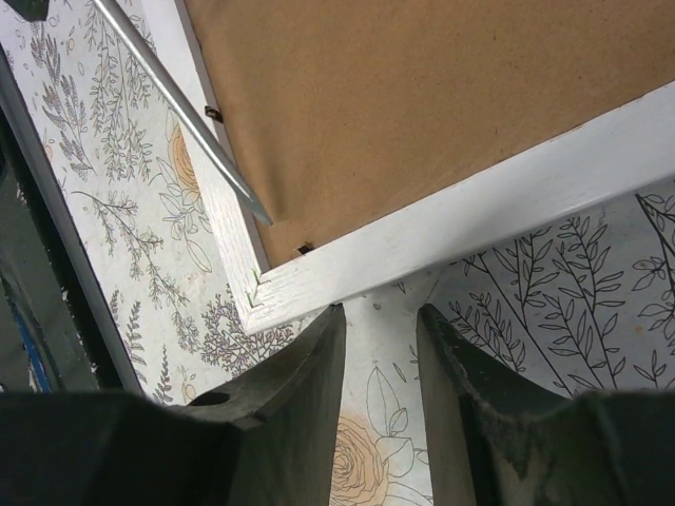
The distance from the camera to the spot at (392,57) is 0.129 meters.
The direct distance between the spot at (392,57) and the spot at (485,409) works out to 0.102 meters.
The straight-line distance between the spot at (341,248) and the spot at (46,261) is 0.245 meters.
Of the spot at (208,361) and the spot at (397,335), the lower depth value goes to the spot at (397,335).
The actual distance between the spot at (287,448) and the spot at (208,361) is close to 0.163 meters.
